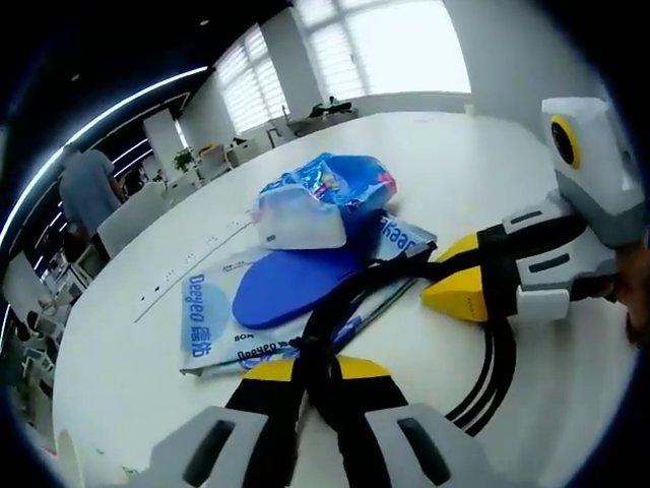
Query: Along the viewing direction, how far away is the surface at (314, 121)? I need it in cm. Leave out the unit.
Result: 205
Query: Tell me the distance from the viewpoint to the surface at (210, 166). I need it in cm. Leave out the unit.
Result: 235
Query: which one closer to camera, the surface at (215, 167) or the surface at (303, 442)?
Result: surface at (303, 442)
Query: I want to know how far the surface at (252, 145) is from the camera. I need it in cm. Leave out the unit.
Result: 281
Query: Give the 3D distance separating the surface at (252, 145) and the surface at (282, 264). I need it in cm. Leave out the unit.
Result: 328
Query: How much distance separates the camera from the surface at (282, 264)? I need it in cm. Leave out the unit.
Result: 19
Query: Checking: how far is the surface at (200, 159) from my camera right now? I need it in cm. Leave out the unit.
Result: 220
